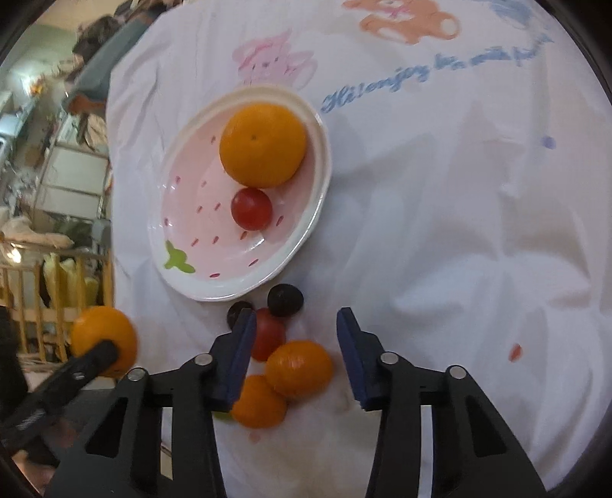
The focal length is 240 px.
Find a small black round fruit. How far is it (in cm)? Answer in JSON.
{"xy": [285, 300], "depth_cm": 15.5}
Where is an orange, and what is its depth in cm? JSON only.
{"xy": [262, 144], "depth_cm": 13.8}
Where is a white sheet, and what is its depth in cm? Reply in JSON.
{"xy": [462, 234], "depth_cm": 10.9}
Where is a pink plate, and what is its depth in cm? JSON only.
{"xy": [202, 253], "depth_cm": 20.6}
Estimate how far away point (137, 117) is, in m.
0.298
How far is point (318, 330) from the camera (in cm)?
15.0
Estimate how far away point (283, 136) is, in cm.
13.9
